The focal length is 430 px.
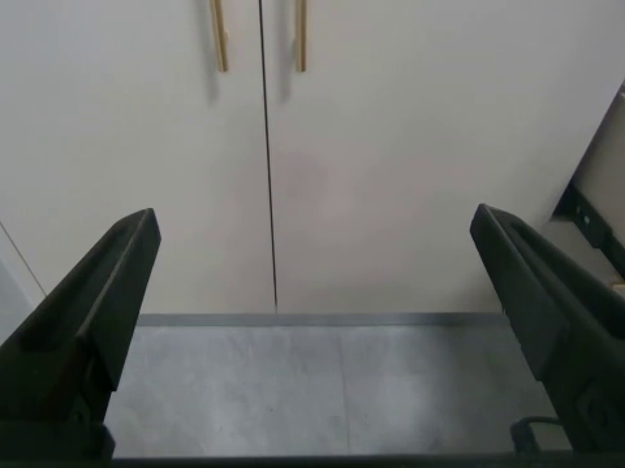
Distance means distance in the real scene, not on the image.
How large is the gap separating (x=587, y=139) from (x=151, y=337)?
0.841m

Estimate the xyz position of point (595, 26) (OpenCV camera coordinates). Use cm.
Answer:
(30.2, -22.2, 47.2)

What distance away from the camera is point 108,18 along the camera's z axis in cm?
43.2

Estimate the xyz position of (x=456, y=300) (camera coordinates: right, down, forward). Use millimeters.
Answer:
(262, 123, 792)

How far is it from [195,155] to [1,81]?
234 mm

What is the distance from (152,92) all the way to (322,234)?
1.030 ft

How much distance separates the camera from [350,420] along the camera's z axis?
77.7 centimetres

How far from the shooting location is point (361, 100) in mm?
515

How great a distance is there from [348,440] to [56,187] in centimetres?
62.7

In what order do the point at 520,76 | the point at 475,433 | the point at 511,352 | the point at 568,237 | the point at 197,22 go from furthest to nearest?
1. the point at 511,352
2. the point at 475,433
3. the point at 568,237
4. the point at 520,76
5. the point at 197,22

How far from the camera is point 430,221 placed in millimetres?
655

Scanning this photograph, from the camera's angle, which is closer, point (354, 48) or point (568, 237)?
point (354, 48)

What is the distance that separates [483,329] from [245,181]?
2.047ft

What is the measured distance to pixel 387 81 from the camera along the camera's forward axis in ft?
1.641

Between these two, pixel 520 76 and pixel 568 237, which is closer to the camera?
pixel 520 76

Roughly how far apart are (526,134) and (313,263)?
35.7 cm

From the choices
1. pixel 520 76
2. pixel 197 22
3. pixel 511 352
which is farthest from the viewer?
pixel 511 352

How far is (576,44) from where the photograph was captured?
48.4 cm

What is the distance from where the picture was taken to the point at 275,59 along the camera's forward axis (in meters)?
0.475

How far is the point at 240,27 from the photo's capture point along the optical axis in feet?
1.475

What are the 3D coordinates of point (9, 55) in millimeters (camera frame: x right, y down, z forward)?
(-335, -199, 449)

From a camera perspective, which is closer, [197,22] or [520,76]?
[197,22]

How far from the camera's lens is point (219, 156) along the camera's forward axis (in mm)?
555
